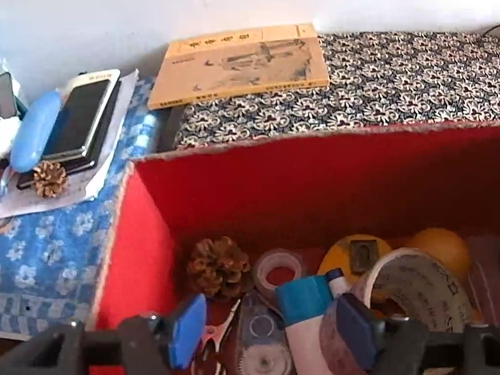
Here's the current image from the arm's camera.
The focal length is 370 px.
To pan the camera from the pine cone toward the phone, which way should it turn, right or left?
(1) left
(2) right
(1)

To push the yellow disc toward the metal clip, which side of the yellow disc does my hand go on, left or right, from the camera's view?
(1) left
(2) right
(2)

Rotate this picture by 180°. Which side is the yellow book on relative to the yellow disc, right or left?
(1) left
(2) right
(2)

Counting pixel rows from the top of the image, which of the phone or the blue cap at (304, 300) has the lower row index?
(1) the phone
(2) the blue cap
(1)

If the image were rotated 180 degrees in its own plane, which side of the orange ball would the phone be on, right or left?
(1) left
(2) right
(2)

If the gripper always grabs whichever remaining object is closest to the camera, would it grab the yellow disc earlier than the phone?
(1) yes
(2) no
(1)

